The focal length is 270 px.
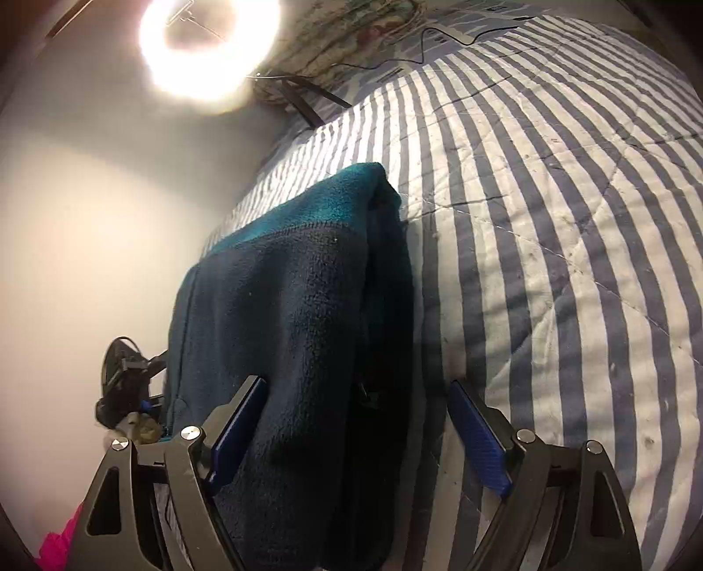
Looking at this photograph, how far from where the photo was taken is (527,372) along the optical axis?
0.378ft

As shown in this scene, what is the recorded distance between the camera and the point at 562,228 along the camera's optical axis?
0.121m

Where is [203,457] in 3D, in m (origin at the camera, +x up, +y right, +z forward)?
(-0.049, -0.046, 0.062)

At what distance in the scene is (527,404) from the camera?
0.109 meters

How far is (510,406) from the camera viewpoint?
114 millimetres

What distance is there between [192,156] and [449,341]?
35.00 inches

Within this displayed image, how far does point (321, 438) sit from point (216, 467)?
0.155 ft

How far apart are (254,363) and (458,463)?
12.2 cm

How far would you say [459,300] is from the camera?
0.156 metres

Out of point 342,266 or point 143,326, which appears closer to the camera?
point 342,266

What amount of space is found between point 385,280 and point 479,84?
0.277 m

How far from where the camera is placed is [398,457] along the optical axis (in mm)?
139

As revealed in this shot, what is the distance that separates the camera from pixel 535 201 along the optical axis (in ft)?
0.458

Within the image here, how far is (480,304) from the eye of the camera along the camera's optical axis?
5.72 inches

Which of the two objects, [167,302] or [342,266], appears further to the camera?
[167,302]

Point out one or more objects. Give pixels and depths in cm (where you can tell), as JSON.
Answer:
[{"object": "cable", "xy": [422, 48]}, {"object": "striped quilt", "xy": [549, 220], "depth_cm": 12.9}]

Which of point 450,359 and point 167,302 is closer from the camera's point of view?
point 450,359

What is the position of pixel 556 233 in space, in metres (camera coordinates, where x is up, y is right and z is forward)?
(0.039, 0.122, 0.124)
